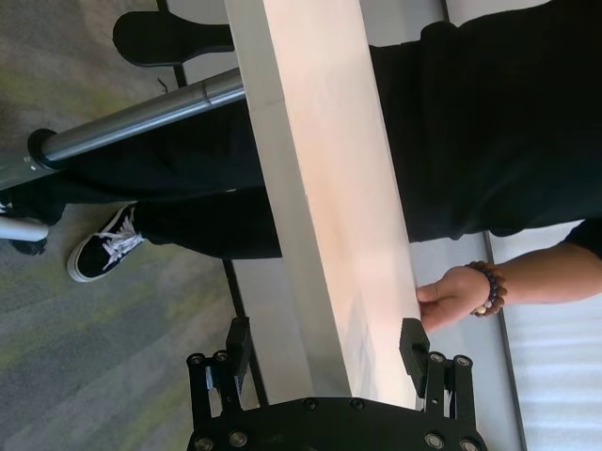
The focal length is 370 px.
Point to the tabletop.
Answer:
(330, 170)

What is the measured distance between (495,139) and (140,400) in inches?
41.91

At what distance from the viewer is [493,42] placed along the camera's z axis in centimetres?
53.3

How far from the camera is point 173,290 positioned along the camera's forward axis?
1235 millimetres

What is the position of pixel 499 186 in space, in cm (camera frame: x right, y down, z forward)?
(29.5, -6.1, 55.0)

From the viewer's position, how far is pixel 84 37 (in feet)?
3.517

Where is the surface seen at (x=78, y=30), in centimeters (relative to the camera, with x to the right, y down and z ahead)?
(-64.1, -56.9, 105.8)

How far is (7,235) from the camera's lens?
2.339 ft

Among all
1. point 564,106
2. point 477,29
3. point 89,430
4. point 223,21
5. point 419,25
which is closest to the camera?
point 564,106

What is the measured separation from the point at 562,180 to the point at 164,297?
1.088 m

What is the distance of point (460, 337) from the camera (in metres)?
1.332

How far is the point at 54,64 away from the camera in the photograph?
3.157 feet

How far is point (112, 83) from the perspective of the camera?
114.6cm

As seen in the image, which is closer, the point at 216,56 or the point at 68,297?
the point at 68,297

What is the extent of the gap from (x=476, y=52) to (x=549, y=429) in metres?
1.336

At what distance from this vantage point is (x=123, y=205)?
1.071m

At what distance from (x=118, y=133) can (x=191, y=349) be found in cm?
102.2

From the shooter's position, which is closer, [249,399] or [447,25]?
[447,25]
